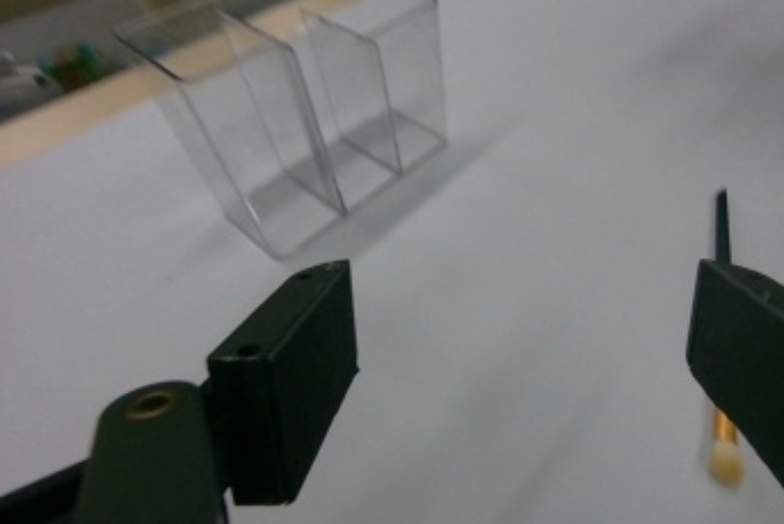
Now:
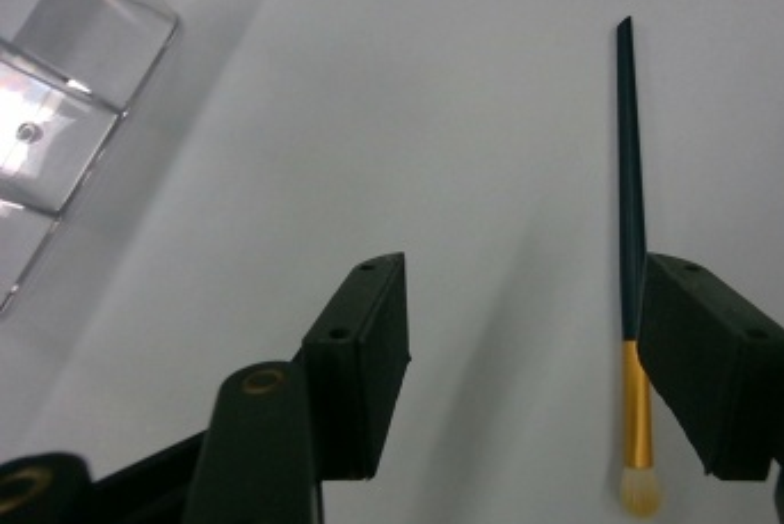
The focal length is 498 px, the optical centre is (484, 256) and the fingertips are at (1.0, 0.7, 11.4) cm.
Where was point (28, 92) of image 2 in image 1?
[346, 152]
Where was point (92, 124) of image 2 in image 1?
[377, 173]
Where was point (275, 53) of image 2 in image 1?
[500, 167]
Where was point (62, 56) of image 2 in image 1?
[371, 141]
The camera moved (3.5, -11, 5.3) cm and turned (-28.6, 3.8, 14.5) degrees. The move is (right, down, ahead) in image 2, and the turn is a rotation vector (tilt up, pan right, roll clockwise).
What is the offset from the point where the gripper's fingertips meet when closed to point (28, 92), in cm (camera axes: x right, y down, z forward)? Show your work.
Same point in image 1: (346, 152)
Lens distortion: small
Corrected for the turn = (346, 152) rotated by (28.6, -3.8, -14.5) degrees = (202, -111)
Disparity in y = -111 - 92 = -203 px
Pixels from centre = -111 - 256 = -367 px
Depth = (focal length * move down - pixels from centre * move ahead) / disparity = (498 * (-11) - (-367) * 5.3) / (-203) = (-5478 - (-1945.1)) / (-203) = -3532.9 / (-203) = 17.4 cm
Right of the camera ~ -16.1 cm
Down from the camera ~ -5.8 cm
Offset = (right, down, depth) - fingertips = (-16.1, -5.8, 17.4) - (1.0, 0.7, 11.4) = (-17.1, -6.5, 6.0) cm
Between the fingers? no
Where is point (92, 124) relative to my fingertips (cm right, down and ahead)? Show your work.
Same point in image 1: (377, 173)
Lens distortion: small
Corrected for the turn = (377, 173) rotated by (28.6, -3.8, -14.5) degrees = (253, -89)
Disparity in y = -89 - 124 = -213 px
Pixels from centre = -89 - 256 = -345 px
Depth = (focal length * move down - pixels from centre * move ahead) / disparity = (498 * (-11) - (-345) * 5.3) / (-213) = (-5478 - (-1828.5)) / (-213) = -3649.5 / (-213) = 17.1 cm
Right of the camera ~ -13.6 cm
Down from the camera ~ -4.6 cm
Offset = (right, down, depth) - fingertips = (-13.6, -4.6, 17.1) - (1.0, 0.7, 11.4) = (-14.6, -5.3, 5.7) cm
Between the fingers? no
